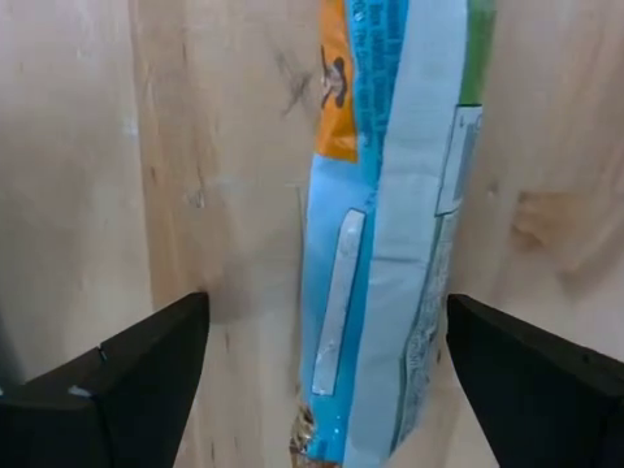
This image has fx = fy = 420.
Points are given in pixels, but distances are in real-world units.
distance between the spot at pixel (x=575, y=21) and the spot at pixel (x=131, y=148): 11.2 cm
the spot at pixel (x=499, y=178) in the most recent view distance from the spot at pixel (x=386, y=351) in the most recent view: 5.9 cm
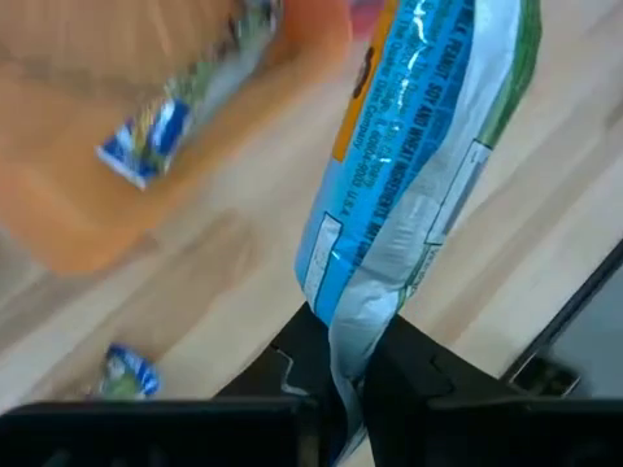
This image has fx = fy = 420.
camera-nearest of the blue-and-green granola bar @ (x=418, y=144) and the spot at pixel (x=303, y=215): the blue-and-green granola bar @ (x=418, y=144)
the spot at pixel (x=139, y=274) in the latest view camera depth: 27.9 cm
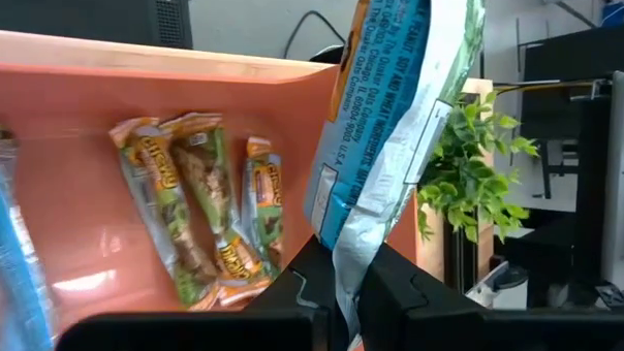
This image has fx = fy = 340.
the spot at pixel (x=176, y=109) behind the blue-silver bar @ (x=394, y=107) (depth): 13.8 cm
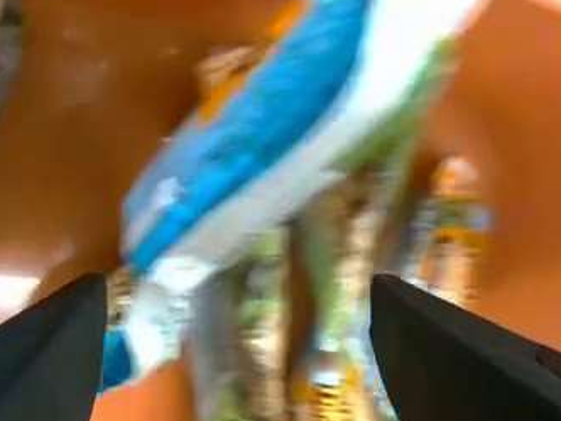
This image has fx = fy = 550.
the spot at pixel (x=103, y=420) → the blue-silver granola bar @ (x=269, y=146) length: 11.8 cm
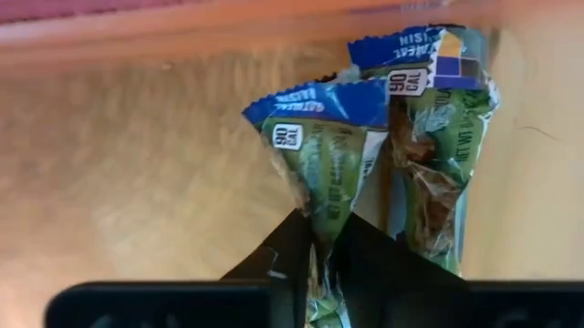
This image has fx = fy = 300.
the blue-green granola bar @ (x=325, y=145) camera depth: 7.8 cm
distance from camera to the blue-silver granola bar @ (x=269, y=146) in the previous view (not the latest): 9.6 cm
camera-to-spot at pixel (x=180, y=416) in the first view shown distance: 8.7 cm
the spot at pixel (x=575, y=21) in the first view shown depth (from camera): 10.5 cm
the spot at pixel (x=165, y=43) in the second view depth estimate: 24.8 cm
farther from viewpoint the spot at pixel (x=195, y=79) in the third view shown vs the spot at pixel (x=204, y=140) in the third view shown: the spot at pixel (x=204, y=140) in the third view shown
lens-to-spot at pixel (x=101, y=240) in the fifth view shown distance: 12.8 cm
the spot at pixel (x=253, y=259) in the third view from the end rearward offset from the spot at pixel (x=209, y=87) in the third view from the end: 6.1 cm
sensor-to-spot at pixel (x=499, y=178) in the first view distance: 11.8 cm
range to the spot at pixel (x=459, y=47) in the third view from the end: 6.8 cm
